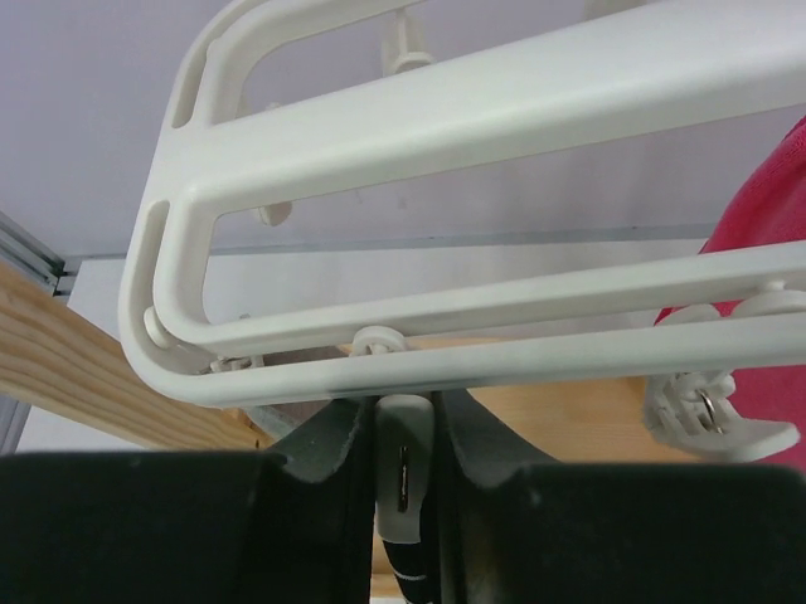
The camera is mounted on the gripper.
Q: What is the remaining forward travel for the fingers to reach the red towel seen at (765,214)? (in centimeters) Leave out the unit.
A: 14.1
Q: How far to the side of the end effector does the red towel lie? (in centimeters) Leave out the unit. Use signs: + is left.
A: -20.9
